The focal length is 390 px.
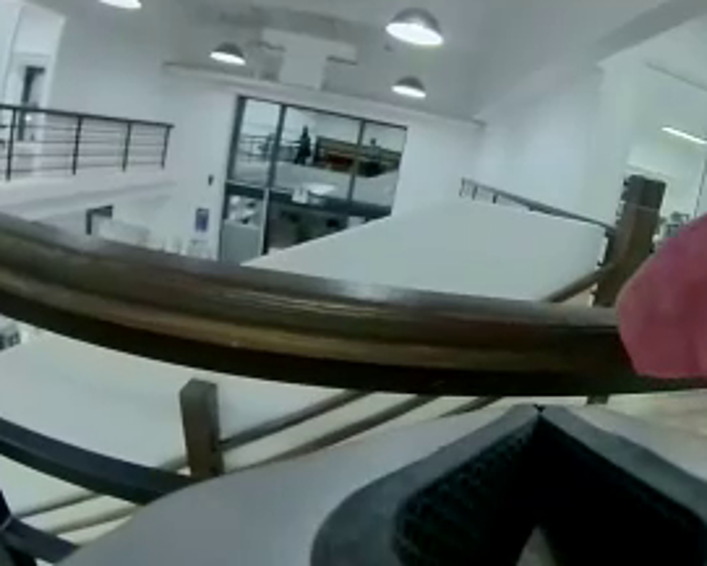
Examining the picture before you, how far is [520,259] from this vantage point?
186.3cm

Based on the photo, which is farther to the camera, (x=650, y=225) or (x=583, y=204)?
(x=583, y=204)

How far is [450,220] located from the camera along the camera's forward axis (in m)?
1.87

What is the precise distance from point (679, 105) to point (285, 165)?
24.757ft

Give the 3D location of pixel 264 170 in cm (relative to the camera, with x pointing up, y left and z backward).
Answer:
(227.2, 193.7, -867.3)

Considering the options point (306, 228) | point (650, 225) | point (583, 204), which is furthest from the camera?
point (306, 228)

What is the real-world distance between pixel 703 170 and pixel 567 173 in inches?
53.58

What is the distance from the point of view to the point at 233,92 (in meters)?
7.90

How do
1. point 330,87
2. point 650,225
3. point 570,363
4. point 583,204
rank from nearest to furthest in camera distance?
point 570,363 → point 650,225 → point 583,204 → point 330,87

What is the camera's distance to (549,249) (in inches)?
72.14

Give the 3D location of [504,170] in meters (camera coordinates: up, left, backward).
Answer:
(1.572, -2.036, -5.141)

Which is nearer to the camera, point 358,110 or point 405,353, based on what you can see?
point 405,353

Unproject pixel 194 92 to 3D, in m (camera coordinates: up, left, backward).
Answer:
(3.614, 3.452, -7.987)

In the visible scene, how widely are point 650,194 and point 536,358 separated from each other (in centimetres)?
183.8

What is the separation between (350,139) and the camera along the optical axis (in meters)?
8.19

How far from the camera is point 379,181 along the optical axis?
834.6 cm

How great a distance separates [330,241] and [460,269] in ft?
2.10

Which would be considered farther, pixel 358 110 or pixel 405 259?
pixel 358 110

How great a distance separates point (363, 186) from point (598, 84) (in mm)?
6225

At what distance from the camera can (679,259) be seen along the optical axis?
18.0cm

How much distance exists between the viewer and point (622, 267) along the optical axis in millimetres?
1704

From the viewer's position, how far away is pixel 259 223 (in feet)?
29.38

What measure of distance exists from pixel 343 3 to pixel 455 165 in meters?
3.77
